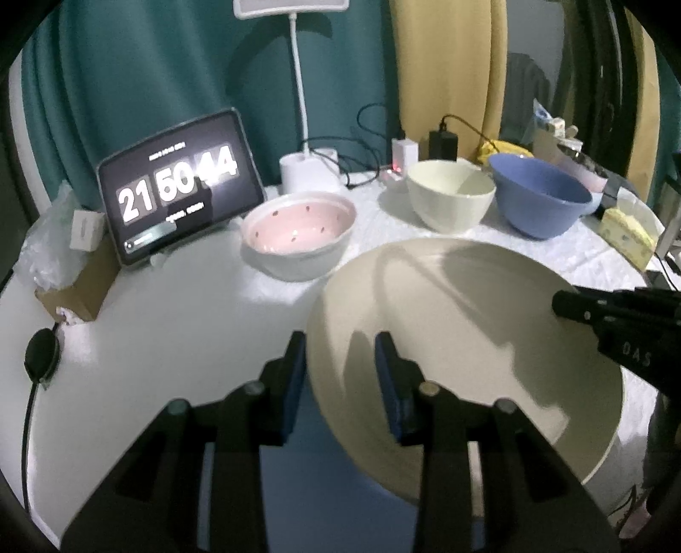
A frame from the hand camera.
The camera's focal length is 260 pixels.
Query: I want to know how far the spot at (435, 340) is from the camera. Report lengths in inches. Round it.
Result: 6
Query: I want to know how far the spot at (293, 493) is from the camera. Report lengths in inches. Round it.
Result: 5
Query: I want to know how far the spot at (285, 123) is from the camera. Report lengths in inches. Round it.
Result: 15
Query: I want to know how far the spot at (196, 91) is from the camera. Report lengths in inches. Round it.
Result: 12
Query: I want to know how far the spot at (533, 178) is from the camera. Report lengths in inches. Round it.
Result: 12
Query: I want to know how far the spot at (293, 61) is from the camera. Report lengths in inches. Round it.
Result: 11
